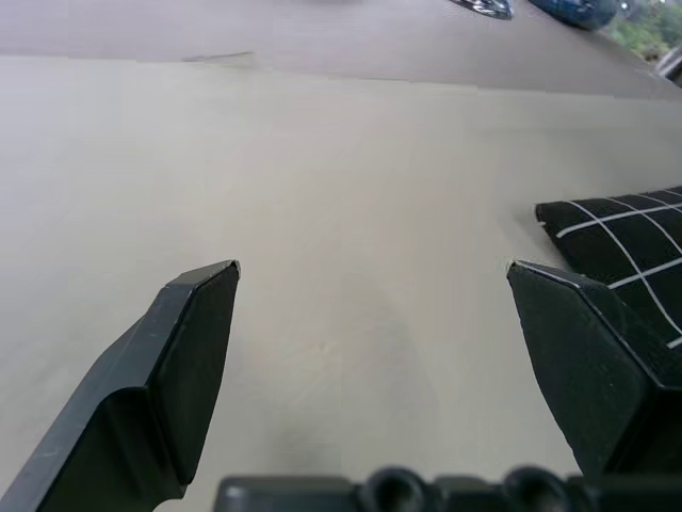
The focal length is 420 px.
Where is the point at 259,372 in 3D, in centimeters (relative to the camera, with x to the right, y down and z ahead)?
(-2.6, 3.6, 13.1)

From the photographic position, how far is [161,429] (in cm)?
6.3

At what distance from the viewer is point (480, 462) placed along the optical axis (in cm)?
13.7

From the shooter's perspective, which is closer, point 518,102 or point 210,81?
point 210,81

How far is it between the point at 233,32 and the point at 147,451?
25.5 centimetres

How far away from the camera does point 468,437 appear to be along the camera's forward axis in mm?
142

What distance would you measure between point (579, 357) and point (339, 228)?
11.9cm

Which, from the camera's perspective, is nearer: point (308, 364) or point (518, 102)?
point (308, 364)

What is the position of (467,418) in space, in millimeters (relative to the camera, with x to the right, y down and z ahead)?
(43, 56, 146)

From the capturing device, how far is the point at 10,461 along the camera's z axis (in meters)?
0.10

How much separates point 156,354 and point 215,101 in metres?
0.17

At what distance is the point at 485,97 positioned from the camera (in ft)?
1.05

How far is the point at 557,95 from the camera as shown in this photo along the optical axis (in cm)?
37.9

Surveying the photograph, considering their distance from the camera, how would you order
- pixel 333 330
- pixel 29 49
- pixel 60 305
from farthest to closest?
pixel 29 49 → pixel 333 330 → pixel 60 305

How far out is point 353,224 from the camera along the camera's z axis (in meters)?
0.19

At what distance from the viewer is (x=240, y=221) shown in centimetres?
16.5

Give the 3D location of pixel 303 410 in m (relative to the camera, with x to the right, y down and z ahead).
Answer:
(-0.013, 0.046, 0.128)

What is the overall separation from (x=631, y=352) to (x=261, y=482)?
5.6 cm

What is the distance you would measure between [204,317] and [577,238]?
0.20 meters

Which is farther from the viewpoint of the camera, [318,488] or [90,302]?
[90,302]

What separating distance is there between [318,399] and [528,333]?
2.67 inches

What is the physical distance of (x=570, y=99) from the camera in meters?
0.39

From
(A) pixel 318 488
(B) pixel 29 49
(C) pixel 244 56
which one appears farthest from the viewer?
(C) pixel 244 56
